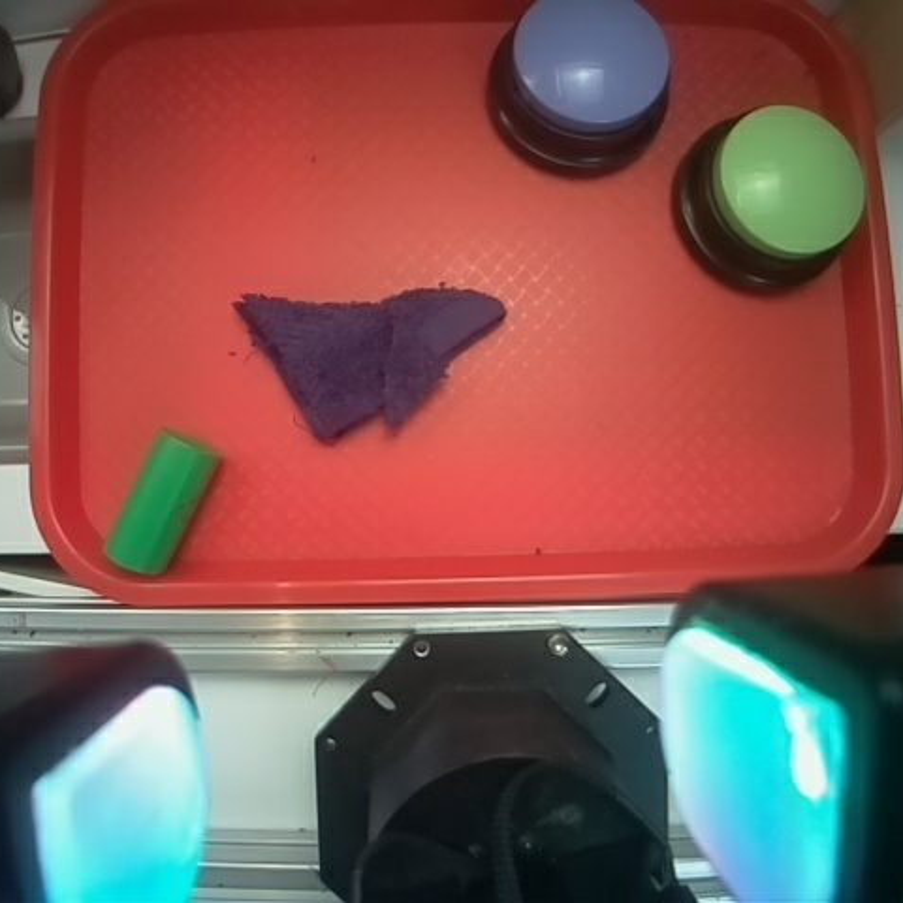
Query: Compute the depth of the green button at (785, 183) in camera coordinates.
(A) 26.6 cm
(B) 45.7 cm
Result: (A) 26.6 cm
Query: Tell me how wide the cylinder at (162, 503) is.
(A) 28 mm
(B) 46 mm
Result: (A) 28 mm
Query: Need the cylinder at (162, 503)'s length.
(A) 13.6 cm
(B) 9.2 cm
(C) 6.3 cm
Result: (C) 6.3 cm
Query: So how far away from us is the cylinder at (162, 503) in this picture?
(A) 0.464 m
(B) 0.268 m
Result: (B) 0.268 m
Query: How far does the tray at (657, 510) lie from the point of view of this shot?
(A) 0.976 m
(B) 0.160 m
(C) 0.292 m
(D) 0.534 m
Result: (C) 0.292 m
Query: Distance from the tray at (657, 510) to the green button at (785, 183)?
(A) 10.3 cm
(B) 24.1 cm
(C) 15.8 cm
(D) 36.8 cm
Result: (C) 15.8 cm
